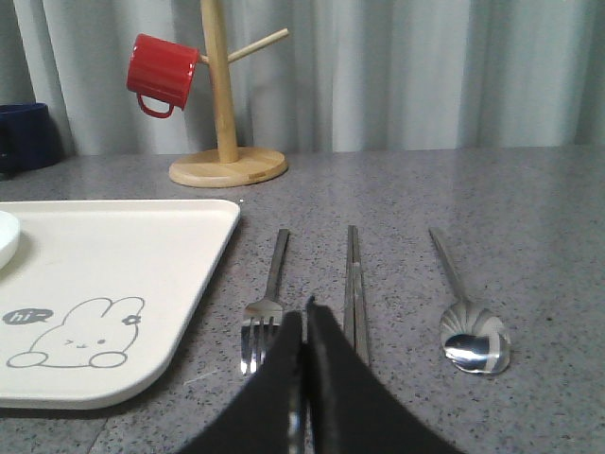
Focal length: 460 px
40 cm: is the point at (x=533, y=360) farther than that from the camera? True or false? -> False
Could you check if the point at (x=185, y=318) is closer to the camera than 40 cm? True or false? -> True
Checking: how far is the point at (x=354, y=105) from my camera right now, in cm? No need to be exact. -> 63 cm
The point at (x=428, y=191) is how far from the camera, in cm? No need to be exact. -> 50 cm
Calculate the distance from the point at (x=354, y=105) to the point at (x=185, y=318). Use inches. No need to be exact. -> 17 in
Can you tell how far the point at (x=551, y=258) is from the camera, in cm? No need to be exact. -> 35 cm
